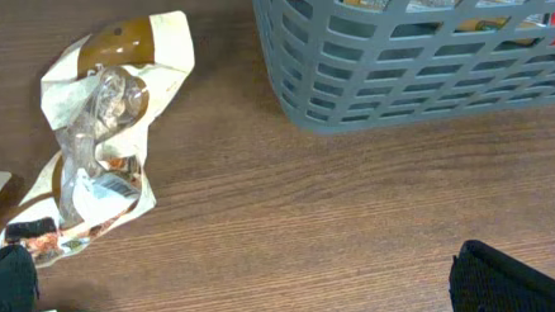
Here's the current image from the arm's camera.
jaw tips to the tan snack packet @ (113, 81) forward along the gripper's pointing direction (centimetres) = 22.5
the tan snack packet @ (113, 81) horizontal side vs hand = left
